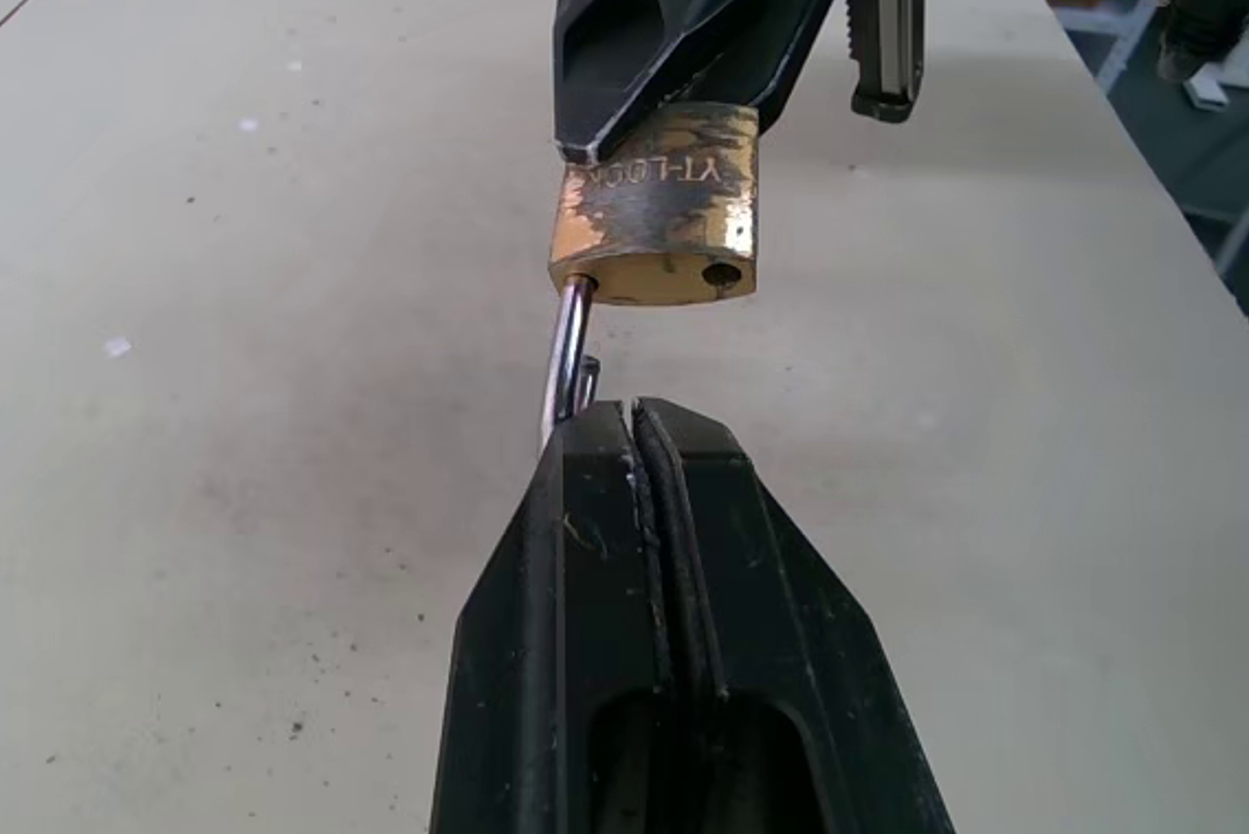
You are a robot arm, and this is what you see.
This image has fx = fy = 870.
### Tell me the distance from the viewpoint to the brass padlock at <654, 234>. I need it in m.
0.102 m

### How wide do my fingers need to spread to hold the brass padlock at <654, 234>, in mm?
24 mm

